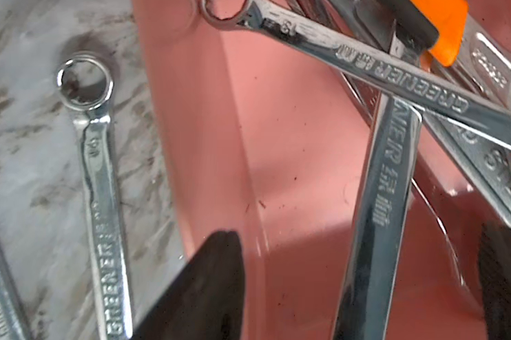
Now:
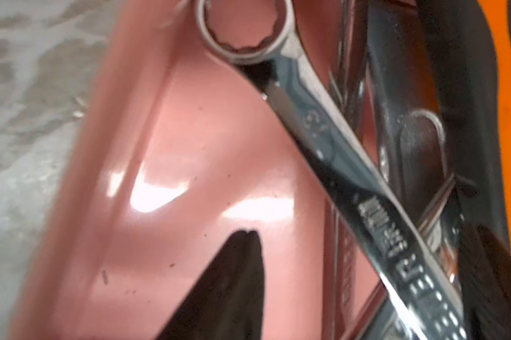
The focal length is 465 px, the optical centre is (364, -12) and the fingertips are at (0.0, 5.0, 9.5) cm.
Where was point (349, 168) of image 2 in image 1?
[320, 39]
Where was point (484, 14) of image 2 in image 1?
out of view
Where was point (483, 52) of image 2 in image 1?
out of view
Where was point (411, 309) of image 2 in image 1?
[399, 91]
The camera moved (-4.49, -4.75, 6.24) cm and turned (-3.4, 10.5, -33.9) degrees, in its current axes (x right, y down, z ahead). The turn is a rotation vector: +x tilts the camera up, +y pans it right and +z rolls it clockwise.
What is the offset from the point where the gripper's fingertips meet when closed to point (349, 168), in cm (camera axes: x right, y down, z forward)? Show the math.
Match in image 1: (320, 39)
Lens distortion: small
Corrected for the turn = (320, 39) rotated by (3.4, -10.5, 33.9) degrees = (223, -45)
Parallax in y = -45 - 168 = -213 px
Pixels from centre = -45 - (-12) = -33 px
Depth = (focal length × move down - pixels from centre × move ahead) / parallax = (465 × (-4.75) - (-33) × 6.24) / (-213) = (-2208.75 - (-205.92)) / (-213) = -2002.83 / (-213) = 9.4 cm
Right of the camera ≈ -0.3 cm
Down from the camera ≈ 3.4 cm
Offset = (right, down, depth) - fingertips = (-0.3, 3.4, 9.4) - (0.0, 5.0, 9.5) = (-0.3, -1.6, -0.1) cm
Between the fingers? maybe
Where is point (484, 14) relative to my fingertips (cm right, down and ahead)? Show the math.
Match in image 1: out of view, so can't triangulate
Depth by eye ≈ 9.5 cm
Right of the camera = (x - centre x) × depth / focal length = (484 - 364) × 9.5 / 465 = 2.5 cm
Down from the camera = (y - centre y) × depth / focal length = (14 - (-12)) × 9.5 / 465 = 0.5 cm
Offset = (right, down, depth) - fingertips = (2.5, 0.5, 9.5) - (0.0, 5.0, 9.5) = (2.5, -4.5, 0.0) cm
Between the fingers? no
